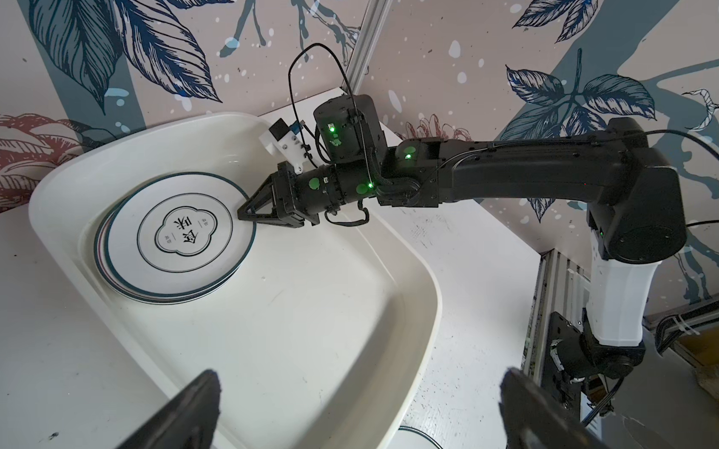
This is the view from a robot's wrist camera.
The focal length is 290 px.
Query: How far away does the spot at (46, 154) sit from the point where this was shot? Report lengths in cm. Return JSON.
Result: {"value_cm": 37.3}
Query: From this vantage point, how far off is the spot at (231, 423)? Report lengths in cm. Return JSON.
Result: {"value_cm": 32.7}
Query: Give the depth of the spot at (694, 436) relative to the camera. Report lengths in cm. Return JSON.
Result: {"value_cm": 58.4}
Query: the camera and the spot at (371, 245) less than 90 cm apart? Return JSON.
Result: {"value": true}
